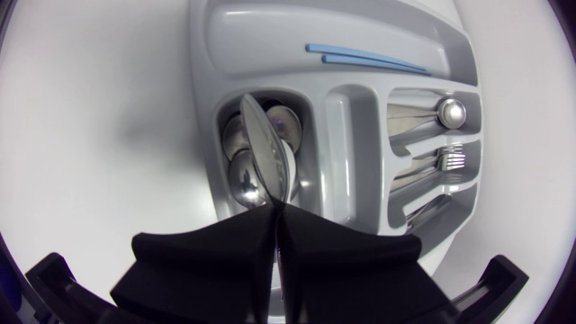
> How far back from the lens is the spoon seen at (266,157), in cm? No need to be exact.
That's 10 cm.
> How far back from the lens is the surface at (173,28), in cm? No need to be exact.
That's 12 cm.
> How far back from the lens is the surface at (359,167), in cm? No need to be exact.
That's 16 cm.
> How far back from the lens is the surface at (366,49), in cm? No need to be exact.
That's 17 cm.
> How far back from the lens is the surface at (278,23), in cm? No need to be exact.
That's 14 cm.
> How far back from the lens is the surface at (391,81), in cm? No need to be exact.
That's 13 cm.
